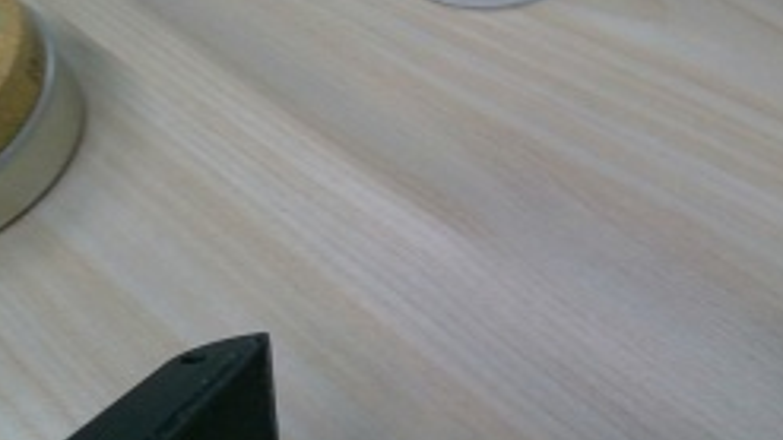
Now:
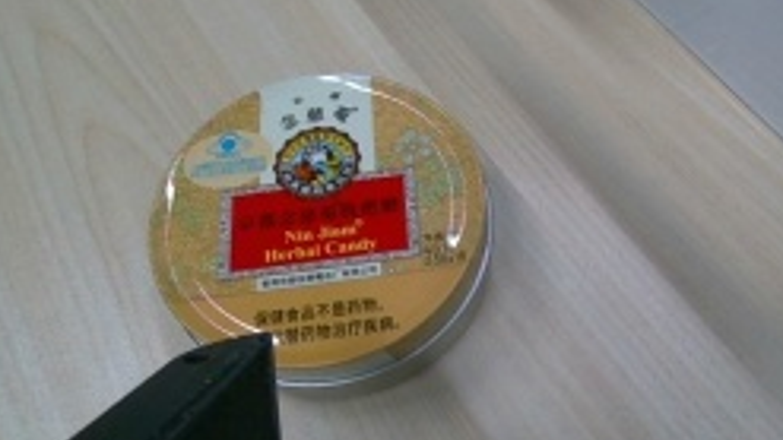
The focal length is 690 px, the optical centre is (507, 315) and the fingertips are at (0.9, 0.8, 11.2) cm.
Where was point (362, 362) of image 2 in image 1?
out of view
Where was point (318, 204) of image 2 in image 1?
out of view
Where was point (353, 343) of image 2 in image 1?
out of view
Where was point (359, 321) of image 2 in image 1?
out of view
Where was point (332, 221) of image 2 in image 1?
out of view
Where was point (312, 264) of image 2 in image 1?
out of view
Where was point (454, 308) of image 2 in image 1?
[10, 133]
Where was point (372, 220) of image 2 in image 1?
out of view
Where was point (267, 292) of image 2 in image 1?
out of view
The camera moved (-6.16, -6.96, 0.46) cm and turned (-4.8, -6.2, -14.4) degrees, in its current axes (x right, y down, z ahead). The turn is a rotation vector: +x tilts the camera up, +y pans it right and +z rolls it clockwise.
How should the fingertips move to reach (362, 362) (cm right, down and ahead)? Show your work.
Same point in image 1: out of view, so can't triangulate
Estimated depth ≈ 13.1 cm
Right of the camera = (x − centre x) × depth / focal length = (362 − 507) × 13.1 / 690 = -2.8 cm
Down from the camera = (y − centre y) × depth / focal length = (362 − 315) × 13.1 / 690 = 0.9 cm
From the fingertips = (right, down, depth) − fingertips = (-2.8, 0.9, 13.1) − (0.9, 0.8, 11.2) = (-3.7, 0.1, 1.9) cm
Between the fingers? no
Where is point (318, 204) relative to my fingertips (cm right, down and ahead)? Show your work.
Same point in image 1: out of view, so can't triangulate
Estimated depth ≈ 14.2 cm
Right of the camera = (x − centre x) × depth / focal length = (318 − 507) × 14.2 / 690 = -3.9 cm
Down from the camera = (y − centre y) × depth / focal length = (204 − 315) × 14.2 / 690 = -2.3 cm
From the fingertips = (right, down, depth) − fingertips = (-3.9, -2.3, 14.2) − (0.9, 0.8, 11.2) = (-4.8, -3.1, 3.0) cm
Between the fingers? no
